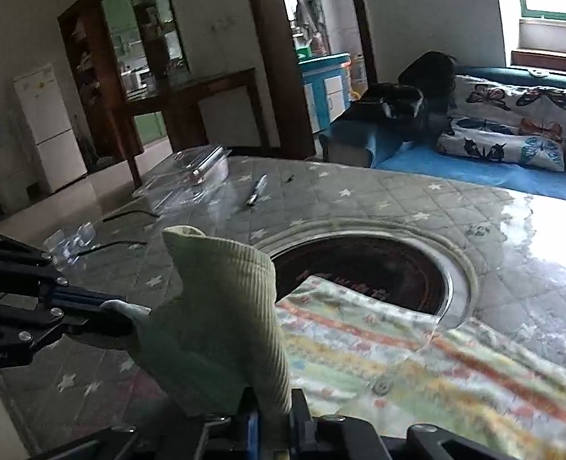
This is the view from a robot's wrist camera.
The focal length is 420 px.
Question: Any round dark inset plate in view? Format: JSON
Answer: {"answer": true}

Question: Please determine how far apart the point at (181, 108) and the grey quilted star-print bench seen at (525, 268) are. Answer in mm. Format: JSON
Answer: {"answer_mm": 3249}

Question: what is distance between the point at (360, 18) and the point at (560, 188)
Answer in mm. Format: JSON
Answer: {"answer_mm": 1507}

